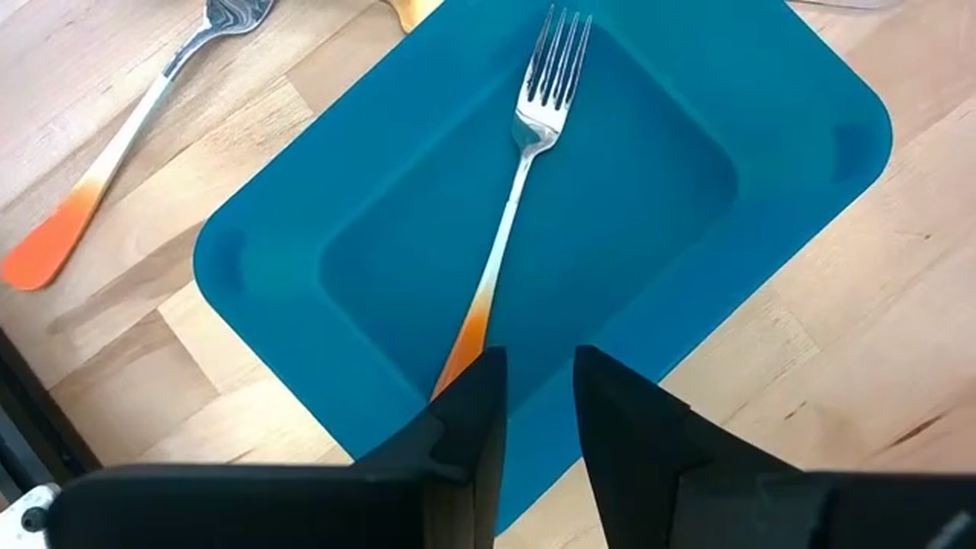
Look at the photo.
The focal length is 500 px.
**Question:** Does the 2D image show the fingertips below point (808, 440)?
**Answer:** Nope.

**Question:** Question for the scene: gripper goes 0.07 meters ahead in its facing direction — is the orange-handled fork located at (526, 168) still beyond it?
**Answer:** yep

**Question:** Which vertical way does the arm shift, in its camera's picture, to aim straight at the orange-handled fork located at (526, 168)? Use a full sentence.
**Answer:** In my own camera frame, to point at the orange-handled fork located at (526, 168) I have to go up.

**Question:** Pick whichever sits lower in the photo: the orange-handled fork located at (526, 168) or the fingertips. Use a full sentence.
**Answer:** The fingertips are lower in the photo.

